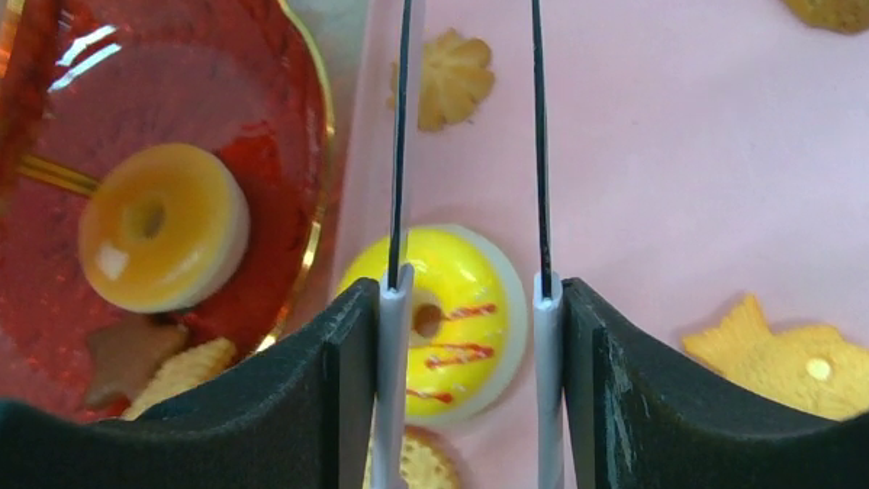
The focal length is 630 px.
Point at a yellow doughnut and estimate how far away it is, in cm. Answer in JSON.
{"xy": [167, 218], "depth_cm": 23.9}
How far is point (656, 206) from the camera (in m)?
0.224
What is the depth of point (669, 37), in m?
0.238
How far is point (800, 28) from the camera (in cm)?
22.6
